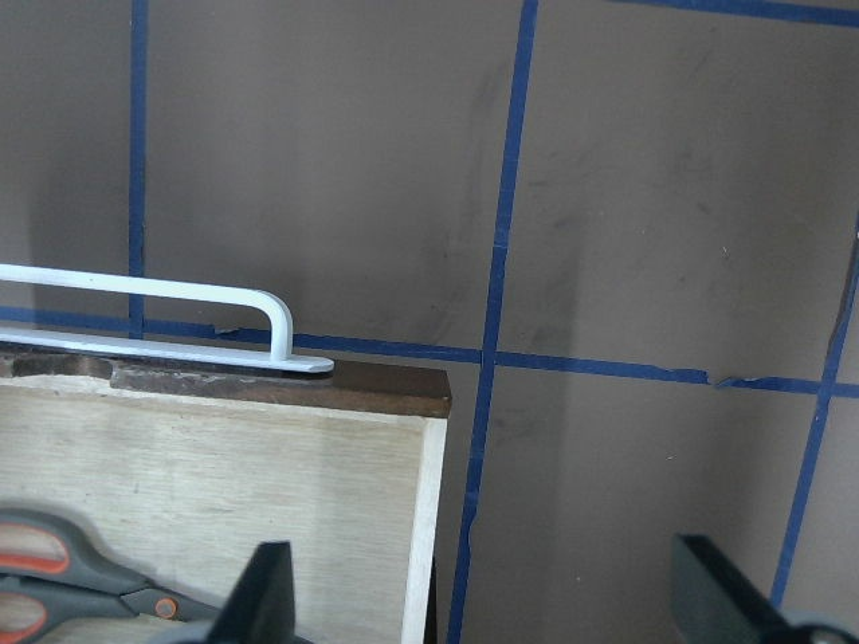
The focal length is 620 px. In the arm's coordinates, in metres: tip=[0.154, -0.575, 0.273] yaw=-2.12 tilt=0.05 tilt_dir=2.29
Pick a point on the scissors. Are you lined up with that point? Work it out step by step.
Scissors: pixel (58, 580)
Spot straight below the gripper: (456, 349)
Offset right in the image ≈ -0.210 m
Offset up in the image ≈ -0.095 m
Image right, in the arm's axes = (cos(yaw), sin(yaw)) = (cos(-2.12), sin(-2.12)) = (-0.522, -0.853)
Image up, in the arm's axes = (-sin(yaw), cos(yaw)) = (0.853, -0.522)
Move = offset right × image right + offset up × image up = -0.210 × (-0.522, -0.853) + (-0.095) × (0.853, -0.522) = (0.029, 0.229) m
Goal = tip + move = (0.154, -0.575) + (0.029, 0.229) = (0.183, -0.346) m
Length of the move = √(0.029² + 0.229²) = 0.231 m
Lined up (within 0.02 m)? 0.231 ≥ 0.02, so no
